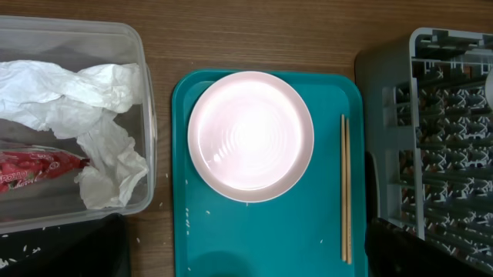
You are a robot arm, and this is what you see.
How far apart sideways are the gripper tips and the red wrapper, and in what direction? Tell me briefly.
Roughly 209 millimeters left for the red wrapper.
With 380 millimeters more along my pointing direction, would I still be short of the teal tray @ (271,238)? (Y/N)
N
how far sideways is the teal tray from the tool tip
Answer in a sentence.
It's 37 millimeters right.
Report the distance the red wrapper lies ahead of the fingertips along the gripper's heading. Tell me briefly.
Approx. 136 millimeters.
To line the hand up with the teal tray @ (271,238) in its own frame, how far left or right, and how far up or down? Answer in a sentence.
Move the gripper 37 millimeters right and 233 millimeters down.
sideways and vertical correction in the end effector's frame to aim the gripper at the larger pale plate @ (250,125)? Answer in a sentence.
You'd move 5 millimeters right and 75 millimeters down.
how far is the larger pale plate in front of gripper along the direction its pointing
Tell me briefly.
Still 276 millimeters.
